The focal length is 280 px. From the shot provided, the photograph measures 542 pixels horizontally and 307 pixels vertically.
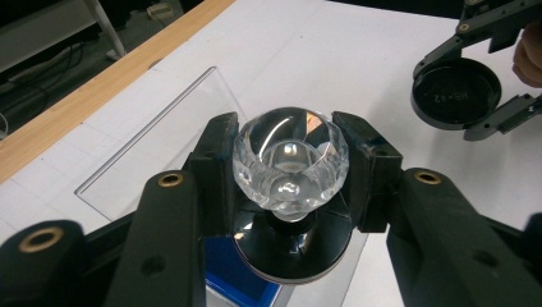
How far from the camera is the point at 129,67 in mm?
432

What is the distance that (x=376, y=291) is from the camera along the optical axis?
7.88 inches

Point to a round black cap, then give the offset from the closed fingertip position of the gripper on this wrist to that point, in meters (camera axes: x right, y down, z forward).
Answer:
(455,92), offset (0.125, -0.038, 0.086)

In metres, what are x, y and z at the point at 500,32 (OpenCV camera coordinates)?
(0.166, -0.088, 0.200)

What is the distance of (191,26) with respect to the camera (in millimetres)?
495

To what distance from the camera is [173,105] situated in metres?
0.204

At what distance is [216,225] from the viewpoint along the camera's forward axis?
8.7cm

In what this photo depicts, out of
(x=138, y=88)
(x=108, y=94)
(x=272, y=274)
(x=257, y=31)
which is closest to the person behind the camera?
(x=272, y=274)

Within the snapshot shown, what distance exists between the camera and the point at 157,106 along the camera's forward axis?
34.3cm

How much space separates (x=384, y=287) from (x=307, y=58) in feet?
0.970

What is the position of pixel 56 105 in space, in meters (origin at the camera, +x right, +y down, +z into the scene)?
(-0.304, -0.069, 0.389)

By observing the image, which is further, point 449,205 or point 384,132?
point 384,132

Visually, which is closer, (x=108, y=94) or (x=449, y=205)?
(x=449, y=205)

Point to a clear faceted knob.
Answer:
(290, 152)

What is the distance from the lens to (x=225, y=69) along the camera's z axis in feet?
1.251

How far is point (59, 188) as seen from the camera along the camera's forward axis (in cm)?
27.7

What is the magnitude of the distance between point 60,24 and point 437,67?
5.798 ft

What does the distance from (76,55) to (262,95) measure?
6.252 feet

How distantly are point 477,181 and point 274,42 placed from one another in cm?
31.2
